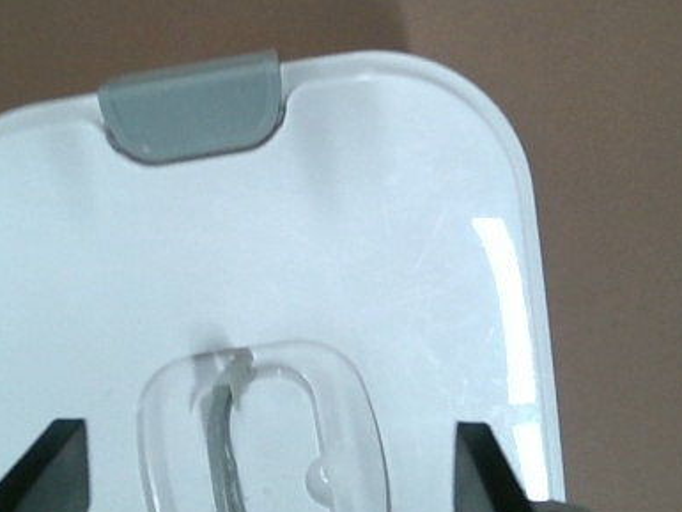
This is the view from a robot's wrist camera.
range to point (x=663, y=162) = 0.411 m
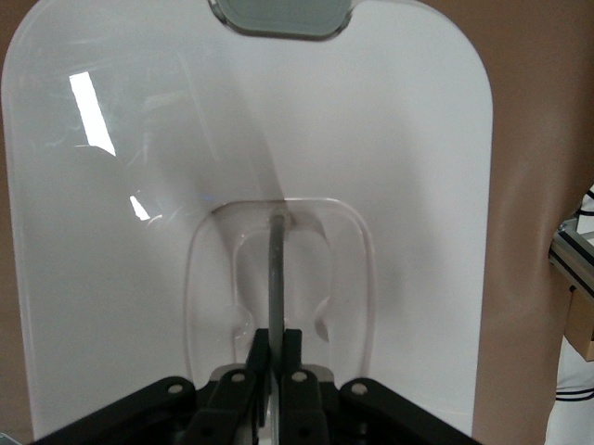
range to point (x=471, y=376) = 0.198 m
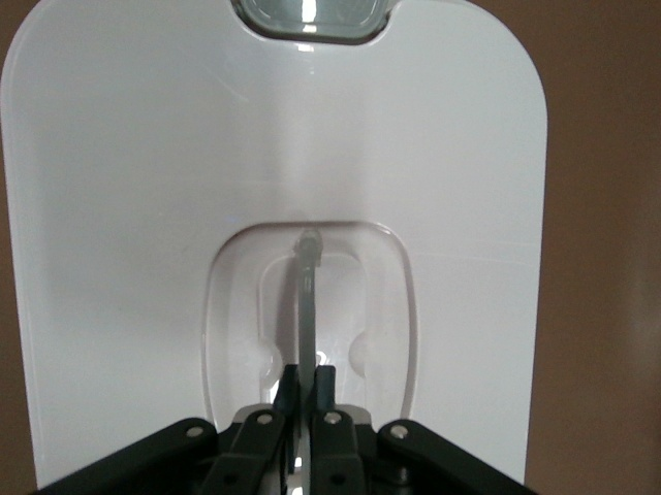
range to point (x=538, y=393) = 0.454 m
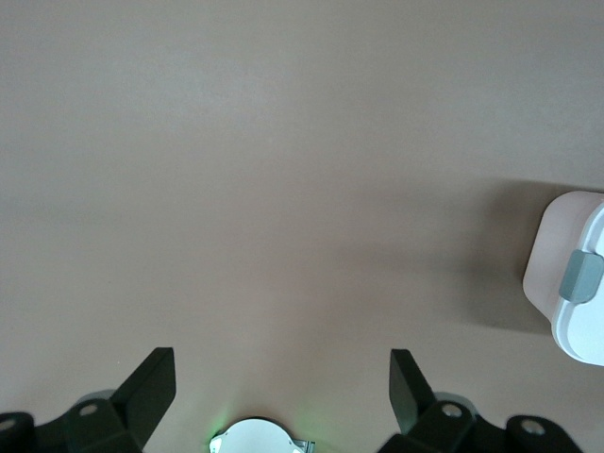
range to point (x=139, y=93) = 0.567 m
